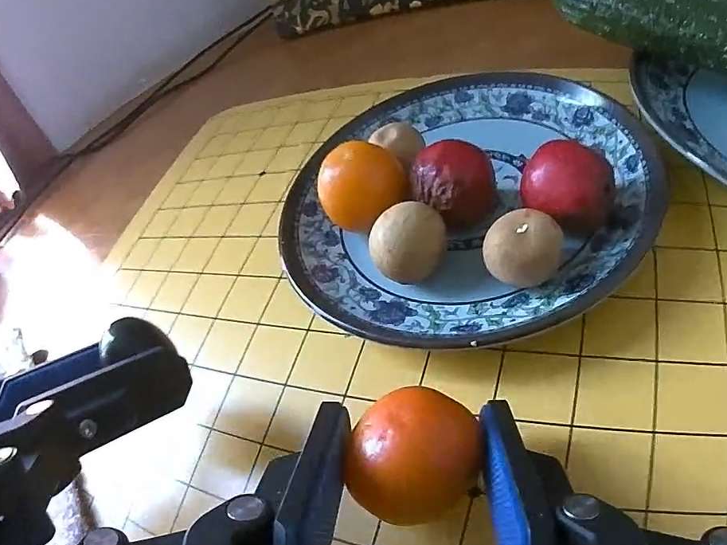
Q: Judging by the image, how wide do you think the round orange tangerine located at (412, 452) is? Use centimeters.
A: 3.0 centimeters
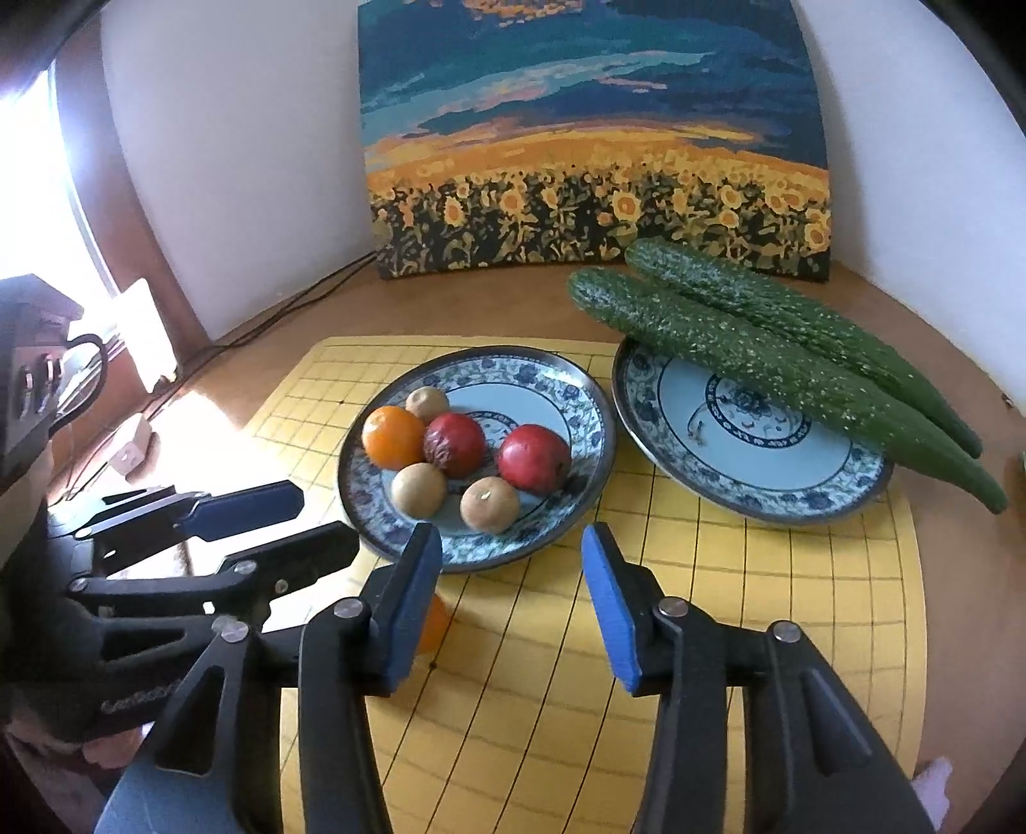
Q: Judging by the image, how wide do you think the red apple located at (533, 457) is? Use centimeters.
A: 3.1 centimeters
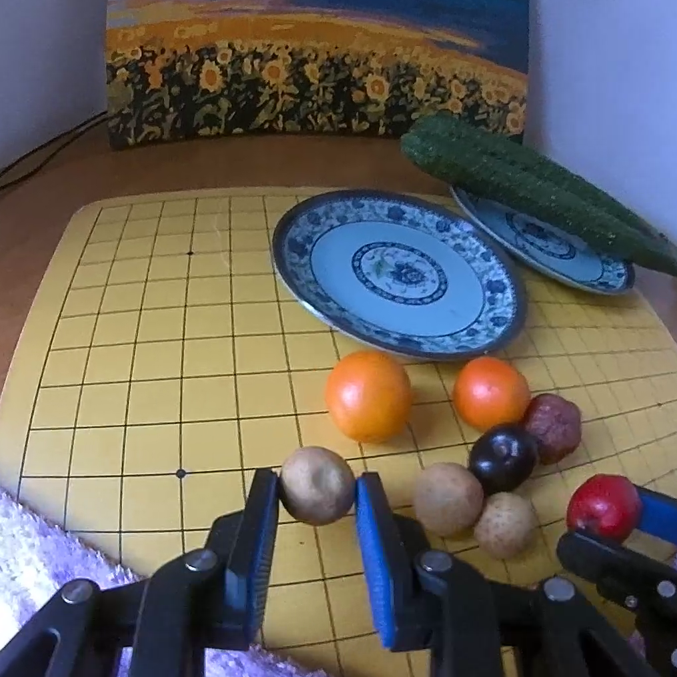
Q: Judging by the image, how wide do you think the small brown fruit located at (317, 484) is? Use centimeters.
A: 2.1 centimeters
